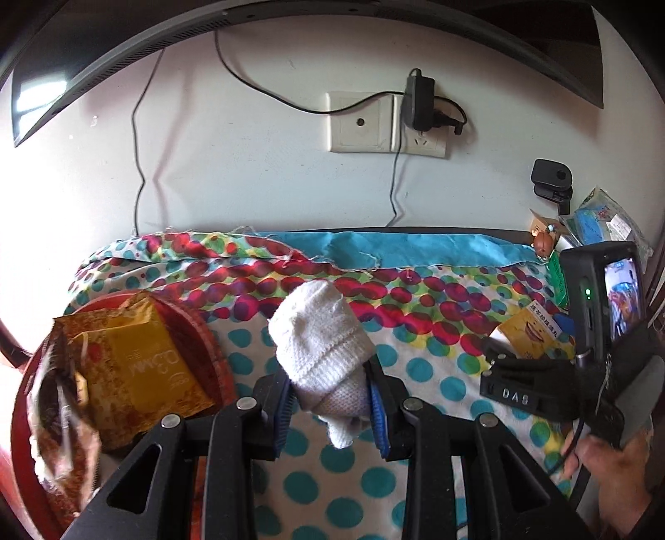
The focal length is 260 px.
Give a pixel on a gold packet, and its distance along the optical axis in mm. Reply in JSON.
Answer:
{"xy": [145, 366], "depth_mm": 163}

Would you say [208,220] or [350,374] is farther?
[208,220]

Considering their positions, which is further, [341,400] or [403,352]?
[403,352]

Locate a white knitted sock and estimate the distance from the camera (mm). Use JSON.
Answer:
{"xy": [320, 340], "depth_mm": 94}

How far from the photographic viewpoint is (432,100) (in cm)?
21.8

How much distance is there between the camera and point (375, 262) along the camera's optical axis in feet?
1.025

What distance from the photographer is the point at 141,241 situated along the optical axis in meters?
0.310

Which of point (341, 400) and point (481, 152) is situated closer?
point (341, 400)

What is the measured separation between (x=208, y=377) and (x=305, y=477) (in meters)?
0.115

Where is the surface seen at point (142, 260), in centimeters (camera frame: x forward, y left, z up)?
(30.9, 27.9, 4.0)

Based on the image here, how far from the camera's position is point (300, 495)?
12.7 cm

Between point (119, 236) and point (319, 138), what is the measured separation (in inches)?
15.38

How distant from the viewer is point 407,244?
34.2 cm

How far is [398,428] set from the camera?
0.232 ft

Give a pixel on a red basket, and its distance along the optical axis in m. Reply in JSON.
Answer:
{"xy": [199, 332], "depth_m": 0.192}

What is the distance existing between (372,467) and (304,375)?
0.378 feet

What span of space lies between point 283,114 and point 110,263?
33.5 centimetres

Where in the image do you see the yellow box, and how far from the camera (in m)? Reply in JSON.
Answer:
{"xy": [528, 332], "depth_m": 0.182}

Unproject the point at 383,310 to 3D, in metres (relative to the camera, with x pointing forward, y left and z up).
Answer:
(0.255, -0.056, -0.023)

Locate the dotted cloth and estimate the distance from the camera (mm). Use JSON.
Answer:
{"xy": [415, 366], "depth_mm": 205}

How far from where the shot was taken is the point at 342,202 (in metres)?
0.359

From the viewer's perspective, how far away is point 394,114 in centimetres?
26.8
